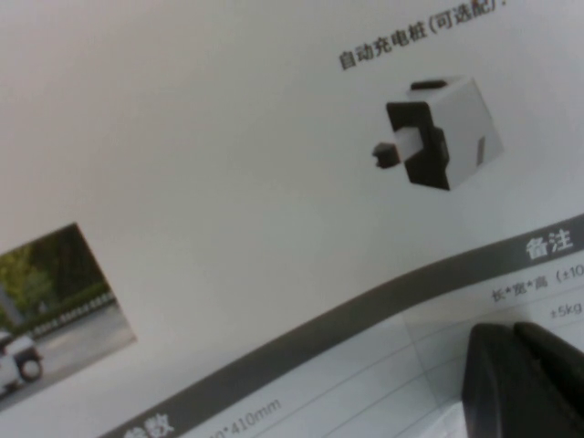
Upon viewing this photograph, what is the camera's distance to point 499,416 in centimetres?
8.3

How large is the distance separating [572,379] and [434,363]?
1.27 inches

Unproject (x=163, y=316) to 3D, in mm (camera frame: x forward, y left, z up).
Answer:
(101, 23, -16)

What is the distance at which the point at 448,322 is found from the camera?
0.116 m

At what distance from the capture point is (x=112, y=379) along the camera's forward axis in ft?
0.332

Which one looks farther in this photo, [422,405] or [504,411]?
[422,405]

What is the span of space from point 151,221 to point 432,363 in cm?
6.5

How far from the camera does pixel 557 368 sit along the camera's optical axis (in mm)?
92

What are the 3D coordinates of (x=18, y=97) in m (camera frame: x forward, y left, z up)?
(0.091, 0.044, 0.021)

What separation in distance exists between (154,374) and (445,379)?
6.0cm

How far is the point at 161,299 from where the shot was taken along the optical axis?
3.97 inches

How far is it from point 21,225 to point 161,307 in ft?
0.090

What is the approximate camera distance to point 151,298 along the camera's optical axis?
0.329 ft

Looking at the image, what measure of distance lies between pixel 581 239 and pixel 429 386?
4.3 cm

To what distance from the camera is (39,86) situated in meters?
0.091

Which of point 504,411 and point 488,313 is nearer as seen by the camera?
point 504,411

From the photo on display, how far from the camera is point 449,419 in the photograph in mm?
119

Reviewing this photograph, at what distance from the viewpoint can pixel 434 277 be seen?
11.2 centimetres

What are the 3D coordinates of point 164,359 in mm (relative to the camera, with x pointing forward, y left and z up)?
(103, 23, -25)
